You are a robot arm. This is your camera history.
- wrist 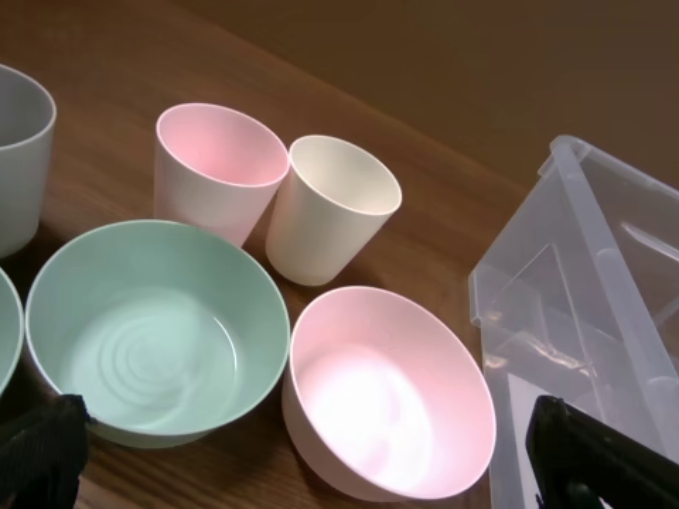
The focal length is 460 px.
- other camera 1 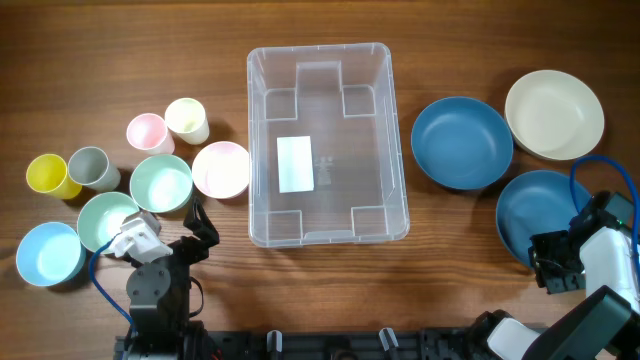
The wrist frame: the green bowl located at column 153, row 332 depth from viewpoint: 9.7 inches
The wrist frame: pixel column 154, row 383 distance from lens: 8.9 inches
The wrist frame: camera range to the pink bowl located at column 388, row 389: 11.3 inches
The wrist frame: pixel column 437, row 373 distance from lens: 11.2 inches
